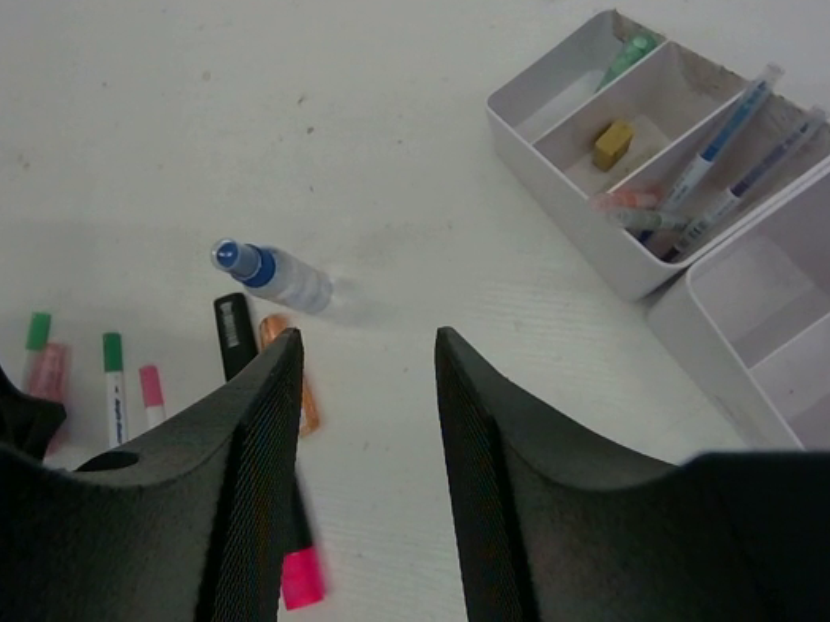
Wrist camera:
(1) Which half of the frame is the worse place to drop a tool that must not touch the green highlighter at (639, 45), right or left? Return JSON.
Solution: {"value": "right"}
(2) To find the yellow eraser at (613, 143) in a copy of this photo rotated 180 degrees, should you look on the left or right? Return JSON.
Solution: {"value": "left"}
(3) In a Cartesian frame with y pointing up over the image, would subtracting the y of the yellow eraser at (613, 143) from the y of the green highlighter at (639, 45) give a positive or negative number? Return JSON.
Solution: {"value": "positive"}
